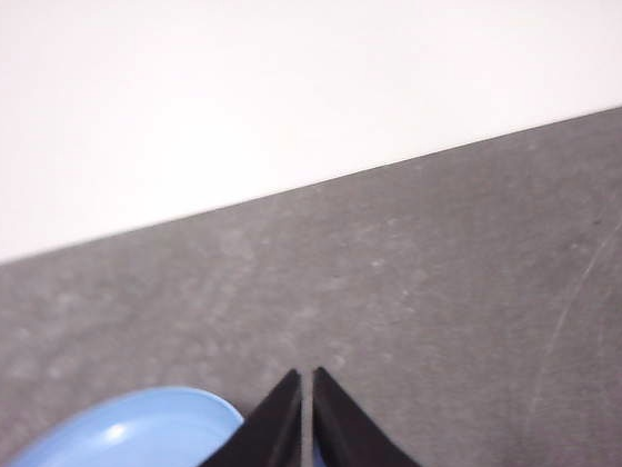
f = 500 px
[INFO] gripper lateral delta to the blue plate near x=107, y=460 (centimetres; positive means right): -14
[INFO] the blue plate near x=107, y=460 axial distance ahead of gripper (centimetres): 18
[INFO] Vertical TCP aim correction toward the blue plate near x=107, y=460 (wrist cam): down
